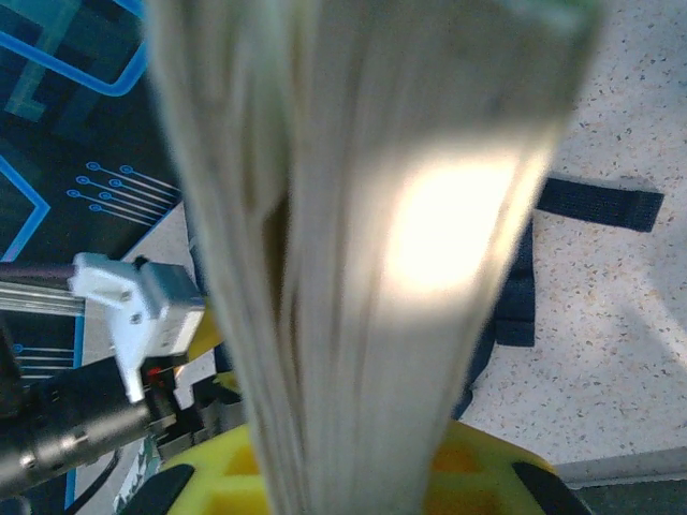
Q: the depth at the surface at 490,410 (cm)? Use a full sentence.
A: Relative to the camera, the surface at 490,410 sits at a depth of 29cm.
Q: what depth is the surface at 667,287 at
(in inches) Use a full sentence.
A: In this image, the depth of the surface at 667,287 is roughly 10in.
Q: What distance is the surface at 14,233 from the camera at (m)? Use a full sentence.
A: The surface at 14,233 has a depth from the camera of 0.68m.
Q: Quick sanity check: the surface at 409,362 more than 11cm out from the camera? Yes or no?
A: no
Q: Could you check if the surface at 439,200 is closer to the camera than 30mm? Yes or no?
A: no
